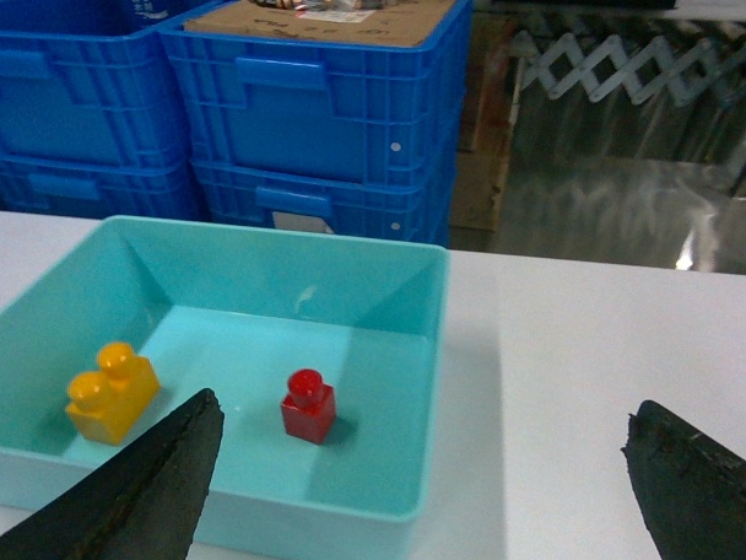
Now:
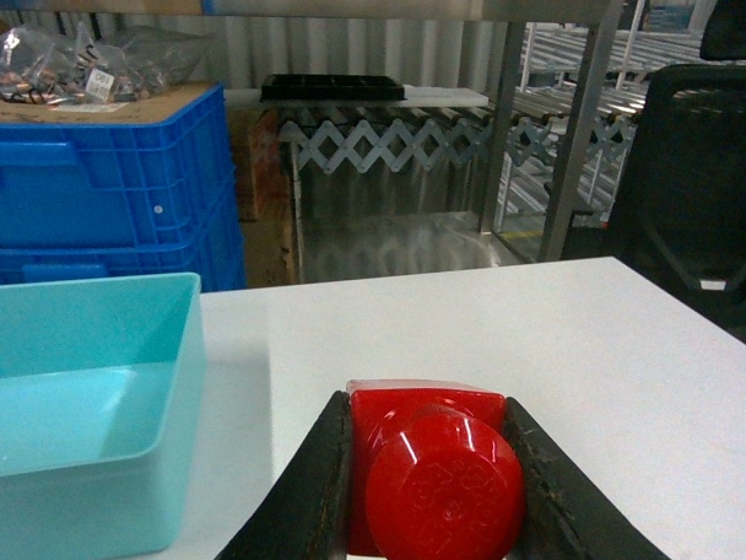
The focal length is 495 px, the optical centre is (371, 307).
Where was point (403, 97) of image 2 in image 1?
[672, 6]
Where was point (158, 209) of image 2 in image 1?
[396, 146]
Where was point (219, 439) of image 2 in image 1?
[444, 448]
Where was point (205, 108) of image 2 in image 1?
[456, 23]
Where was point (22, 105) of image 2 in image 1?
[273, 10]
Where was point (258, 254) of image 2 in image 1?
[465, 190]
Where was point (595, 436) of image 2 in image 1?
out of view
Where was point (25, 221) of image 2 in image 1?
[263, 142]
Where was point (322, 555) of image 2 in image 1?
on the gripper
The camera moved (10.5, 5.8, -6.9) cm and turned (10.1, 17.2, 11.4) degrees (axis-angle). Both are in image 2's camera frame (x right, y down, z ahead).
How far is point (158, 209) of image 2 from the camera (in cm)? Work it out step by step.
Match in image 1: (396, 146)
Lens distortion: small
With the camera's turn undone = (396, 146) rotated by (-10.1, -17.2, -11.4) degrees = (223, 247)
Disparity in x = 223 - 158 = 65 px
Pixels from centre = 223 - 371 = -148 px
Depth = (focal length · move right - pixels from centre · move ahead) / disparity = (495 · 10.5 - (-148) · (-6.9)) / 65 = (5197.5 - 1021.2) / 65 = 4176.3 / 65 = 64.3 cm
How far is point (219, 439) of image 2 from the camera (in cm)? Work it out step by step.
Match in image 1: (444, 448)
Lens distortion: small
With the camera's turn undone = (444, 448) rotated by (-10.1, -17.2, -11.4) degrees = (332, 543)
Disparity in x = 332 - 219 = 113 px
Pixels from centre = 332 - 371 = -39 px
Depth = (focal length · move right - pixels from centre · move ahead) / disparity = (495 · 10.5 - (-39) · (-6.9)) / 113 = (5197.5 - 269.1) / 113 = 4928.4 / 113 = 43.6 cm
